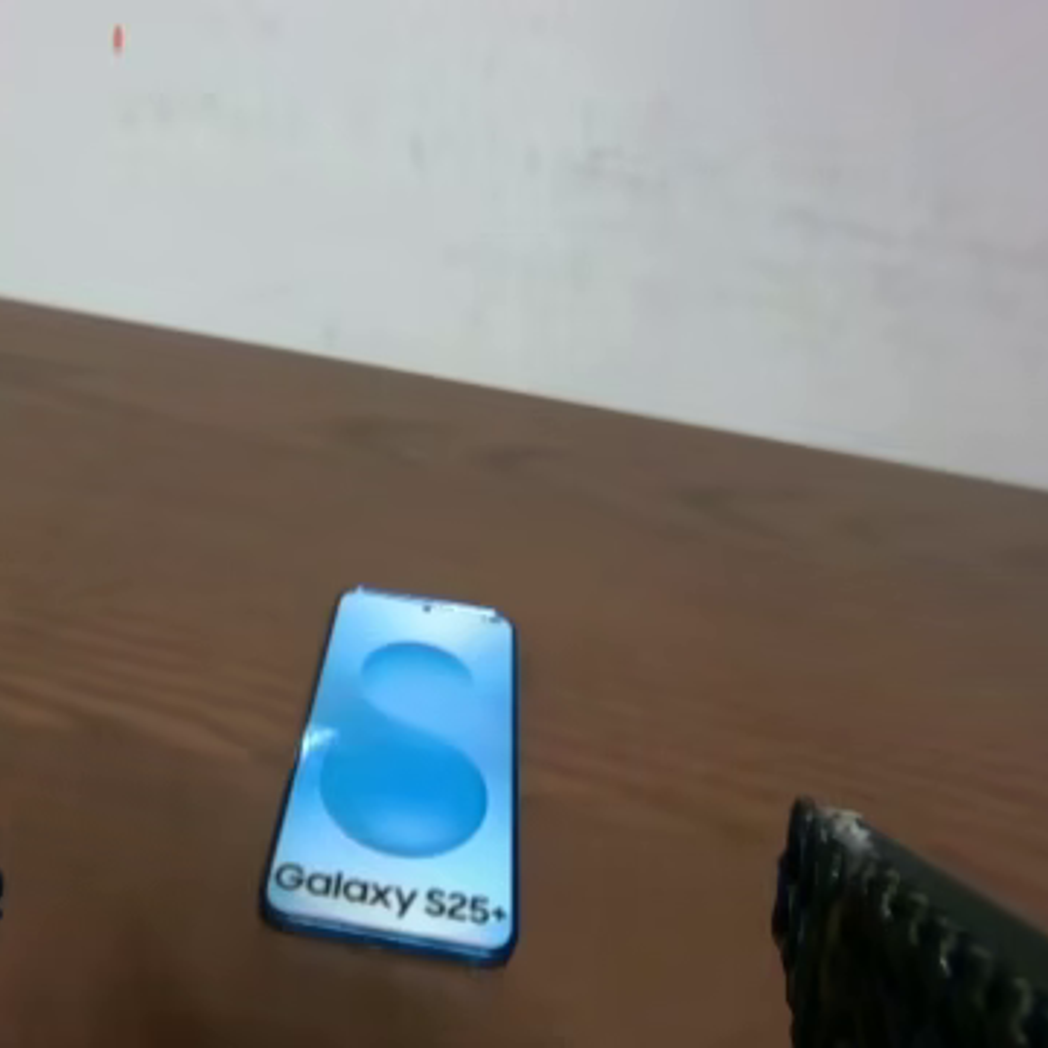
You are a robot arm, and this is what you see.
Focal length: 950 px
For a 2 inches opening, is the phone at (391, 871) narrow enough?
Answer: No
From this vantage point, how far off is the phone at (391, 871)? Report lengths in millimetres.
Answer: Approx. 280 millimetres
